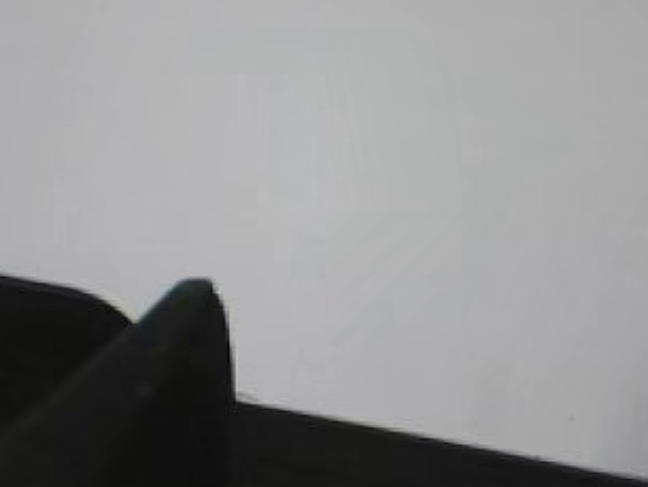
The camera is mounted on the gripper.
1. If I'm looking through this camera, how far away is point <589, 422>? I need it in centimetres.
About 31 centimetres.
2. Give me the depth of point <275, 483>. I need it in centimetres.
Somewhere near 105 centimetres.
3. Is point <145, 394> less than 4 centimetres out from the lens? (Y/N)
N
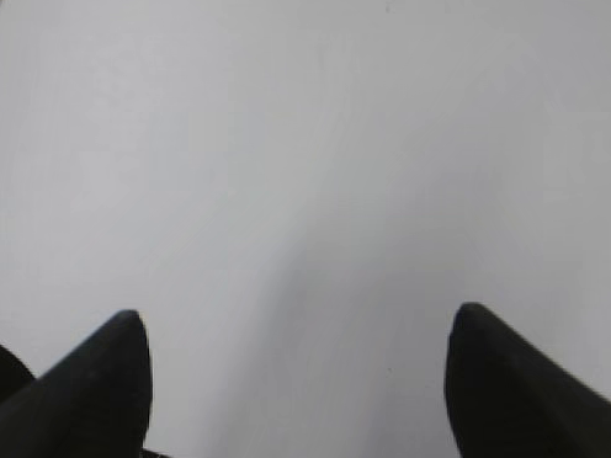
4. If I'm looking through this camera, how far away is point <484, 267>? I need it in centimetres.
About 29 centimetres.
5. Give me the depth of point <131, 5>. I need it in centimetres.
Somewhere near 27 centimetres.
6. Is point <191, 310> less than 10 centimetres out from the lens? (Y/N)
N
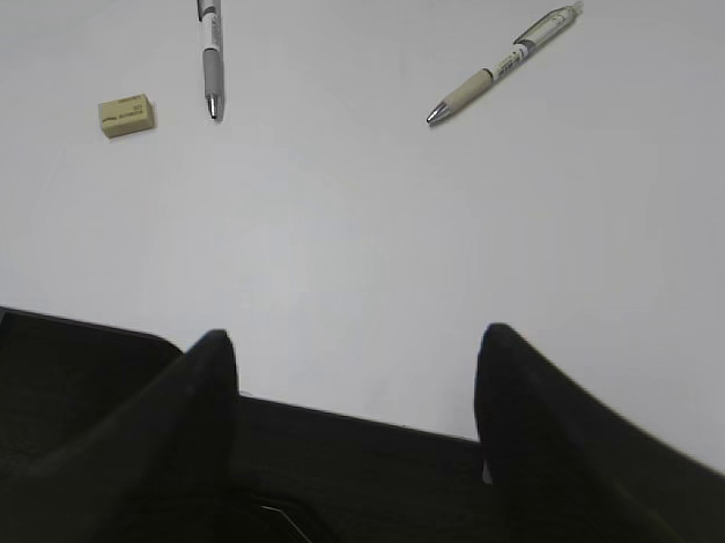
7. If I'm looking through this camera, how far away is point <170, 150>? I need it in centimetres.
About 38 centimetres.
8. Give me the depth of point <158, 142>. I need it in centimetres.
Somewhere near 38 centimetres.
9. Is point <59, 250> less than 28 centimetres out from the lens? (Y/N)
N
